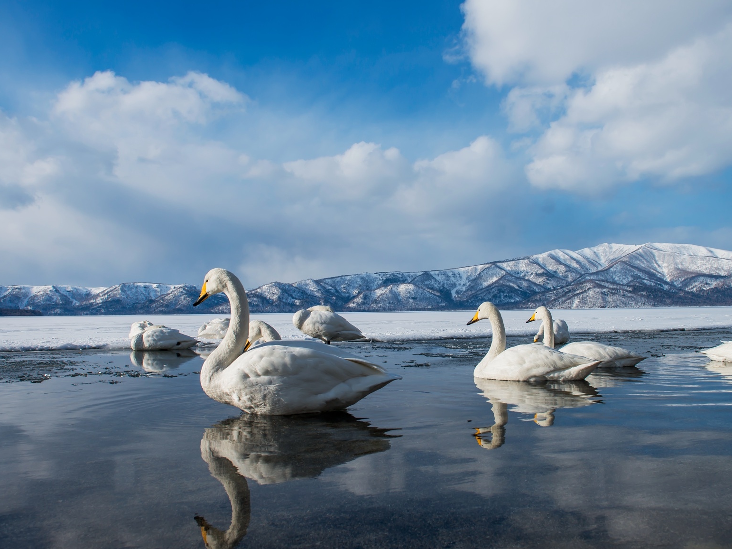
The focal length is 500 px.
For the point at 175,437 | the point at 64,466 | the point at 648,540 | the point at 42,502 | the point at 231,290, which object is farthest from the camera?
the point at 231,290

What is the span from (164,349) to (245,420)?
12.4 m

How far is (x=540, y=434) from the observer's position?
478cm

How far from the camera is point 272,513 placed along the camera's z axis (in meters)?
3.07

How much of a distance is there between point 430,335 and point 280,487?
61.8 ft

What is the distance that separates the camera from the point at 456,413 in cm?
598

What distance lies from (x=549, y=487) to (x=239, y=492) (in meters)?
2.08

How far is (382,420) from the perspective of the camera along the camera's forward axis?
5.77 meters

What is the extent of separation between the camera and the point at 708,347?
49.2 feet

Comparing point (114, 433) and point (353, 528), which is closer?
point (353, 528)

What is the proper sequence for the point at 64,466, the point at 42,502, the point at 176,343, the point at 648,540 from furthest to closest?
the point at 176,343, the point at 64,466, the point at 42,502, the point at 648,540

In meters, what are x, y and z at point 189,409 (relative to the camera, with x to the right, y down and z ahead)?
(-2.27, 1.76, 6.69)

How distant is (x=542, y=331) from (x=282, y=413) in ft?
27.6

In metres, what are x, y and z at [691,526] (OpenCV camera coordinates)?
(1.78, 1.38, 2.66)

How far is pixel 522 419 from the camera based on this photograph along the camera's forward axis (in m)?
5.52

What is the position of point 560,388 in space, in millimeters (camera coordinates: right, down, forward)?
(3123, 1849, 7943)

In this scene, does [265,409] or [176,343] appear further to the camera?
[176,343]

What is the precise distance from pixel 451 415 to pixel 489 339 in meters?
14.3

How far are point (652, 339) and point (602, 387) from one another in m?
12.8

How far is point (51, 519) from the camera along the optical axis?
3.12 metres

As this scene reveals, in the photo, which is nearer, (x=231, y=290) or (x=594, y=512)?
(x=594, y=512)

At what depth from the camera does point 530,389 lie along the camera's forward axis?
25.9 ft

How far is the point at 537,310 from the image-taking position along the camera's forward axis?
1306cm
